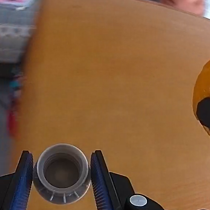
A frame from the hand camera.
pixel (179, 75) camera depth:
0.35 meters
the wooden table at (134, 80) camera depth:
0.31 meters
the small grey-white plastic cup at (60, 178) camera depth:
0.12 meters
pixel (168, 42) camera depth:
0.40 meters
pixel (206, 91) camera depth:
0.12 meters
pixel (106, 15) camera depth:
0.40 meters
